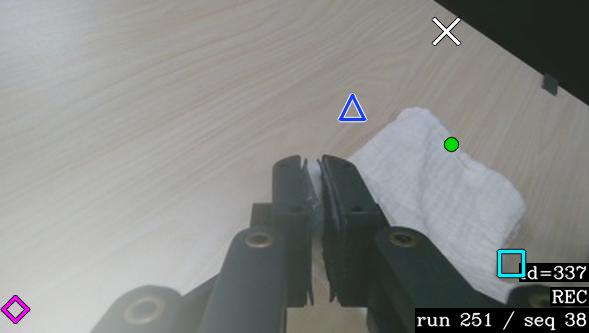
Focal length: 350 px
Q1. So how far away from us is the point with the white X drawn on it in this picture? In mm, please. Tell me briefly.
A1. Looks like 476 mm.

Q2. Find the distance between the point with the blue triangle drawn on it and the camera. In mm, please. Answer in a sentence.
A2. It's roughly 320 mm from the lens.

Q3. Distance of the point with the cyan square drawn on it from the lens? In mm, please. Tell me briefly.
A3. About 276 mm from the camera.

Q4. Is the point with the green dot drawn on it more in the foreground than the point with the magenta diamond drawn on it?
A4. nope

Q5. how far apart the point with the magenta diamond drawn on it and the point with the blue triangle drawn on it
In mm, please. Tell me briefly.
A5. 275 mm

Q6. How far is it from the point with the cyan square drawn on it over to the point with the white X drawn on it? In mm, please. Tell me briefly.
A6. Around 331 mm, point to point.

